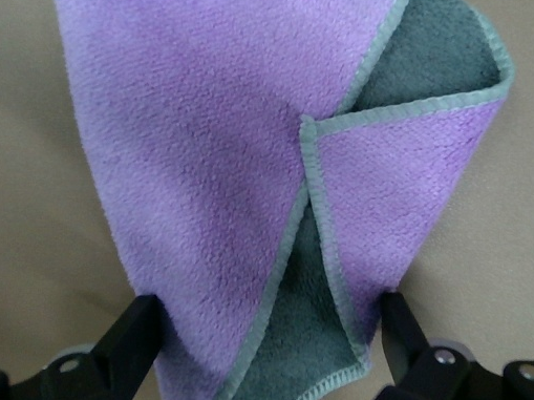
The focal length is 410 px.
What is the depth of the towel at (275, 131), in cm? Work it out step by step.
Physical span ≈ 13.8 cm
Endpoints: (90, 167), (507, 88)
Span in the image = sqrt((507 - 90)^2 + (167 - 88)^2) = 424 px
Depth = focal length * physical span / span in the image = 410 * 13.8 / 424 = 13.3 cm
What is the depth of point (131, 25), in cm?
12.6
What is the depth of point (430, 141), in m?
0.130
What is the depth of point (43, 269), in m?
0.148
